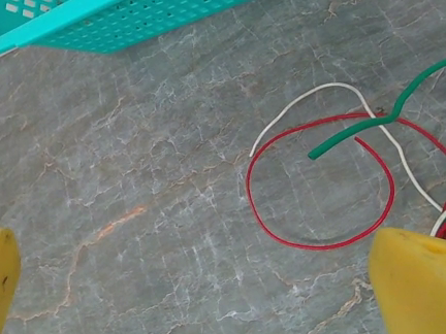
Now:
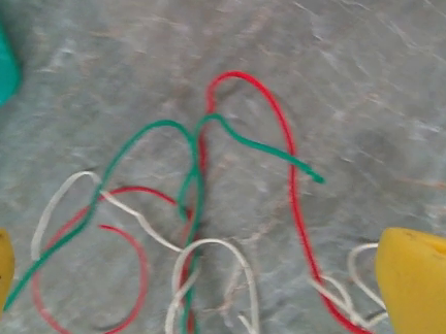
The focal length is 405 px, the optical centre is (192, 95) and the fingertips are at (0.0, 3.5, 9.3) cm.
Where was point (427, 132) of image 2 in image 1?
out of view
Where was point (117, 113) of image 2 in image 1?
[404, 37]
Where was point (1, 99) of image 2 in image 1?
out of view
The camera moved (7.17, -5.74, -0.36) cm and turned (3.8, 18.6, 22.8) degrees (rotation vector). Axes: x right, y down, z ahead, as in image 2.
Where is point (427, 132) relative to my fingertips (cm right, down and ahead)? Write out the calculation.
In image 1: out of view, so can't triangulate
Depth by eye ≈ 18.7 cm
Right of the camera = (x - centre x) × depth / focal length = (427 - 192) × 18.7 / 405 = 10.9 cm
Down from the camera = (y - centre y) × depth / focal length = (132 - 95) × 18.7 / 405 = 1.7 cm
From the fingertips = (right, down, depth) - fingertips = (10.9, 1.7, 18.7) - (0.0, 3.5, 9.3) = (10.9, -1.8, 9.4) cm
Between the fingers? no
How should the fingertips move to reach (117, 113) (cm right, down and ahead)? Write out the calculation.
In image 1: (404, 37)
Lens distortion: small
Corrected for the turn = (404, 37) rotated by (-3.8, -18.6, -22.8) degrees = (229, 23)
Parallax in x = 229 - 117 = 112 px
Pixels from centre = 229 - 192 = 37 px
Depth = (focal length × move right - pixels from centre × move ahead) / parallax = (405 × 7.17 - 37 × (-0.36)) / 112 = (2903.85 - (-13.32)) / 112 = 2917.17 / 112 = 26.0 cm
Right of the camera = (x - centre x) × depth / focal length = (117 - 192) × 26.0 / 405 = -4.8 cm
Down from the camera = (y - centre y) × depth / focal length = (113 - 95) × 26.0 / 405 = 1.2 cm
From the fingertips = (right, down, depth) - fingertips = (-4.8, 1.2, 26.0) - (0.0, 3.5, 9.3) = (-4.8, -2.3, 16.7) cm
Between the fingers? no
